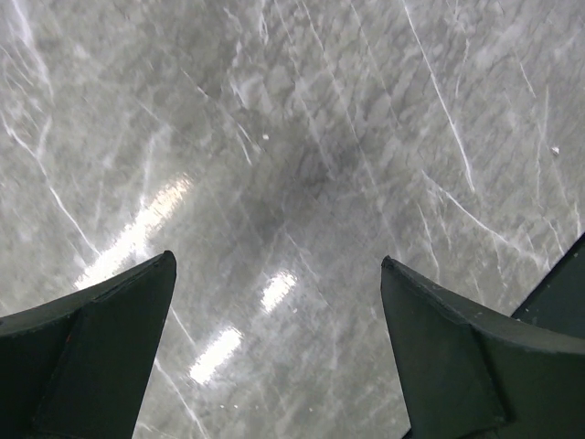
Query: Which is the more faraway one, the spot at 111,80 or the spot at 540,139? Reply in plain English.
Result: Measured from the camera, the farther of the spot at 111,80 and the spot at 540,139 is the spot at 540,139.
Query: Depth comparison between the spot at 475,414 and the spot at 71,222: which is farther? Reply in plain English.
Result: Between the spot at 475,414 and the spot at 71,222, the object deeper in the scene is the spot at 71,222.
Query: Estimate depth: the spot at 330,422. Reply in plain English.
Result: The z-distance from the camera to the spot at 330,422 is 0.292 m.
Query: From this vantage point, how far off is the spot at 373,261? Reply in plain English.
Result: The spot at 373,261 sits 0.284 m from the camera.
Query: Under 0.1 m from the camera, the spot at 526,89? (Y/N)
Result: N
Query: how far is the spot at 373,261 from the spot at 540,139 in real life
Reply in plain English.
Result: Straight-line distance, the spot at 540,139 to the spot at 373,261: 0.176 m.
